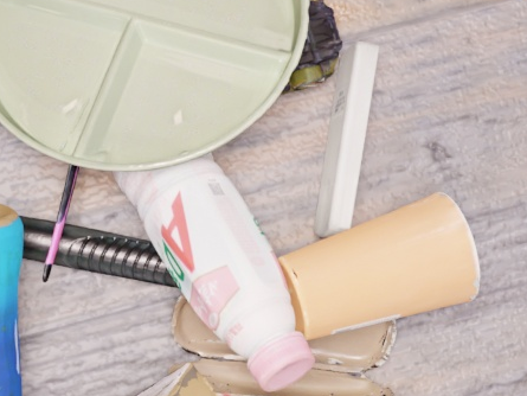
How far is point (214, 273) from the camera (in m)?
0.684
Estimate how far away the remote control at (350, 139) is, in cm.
77.0
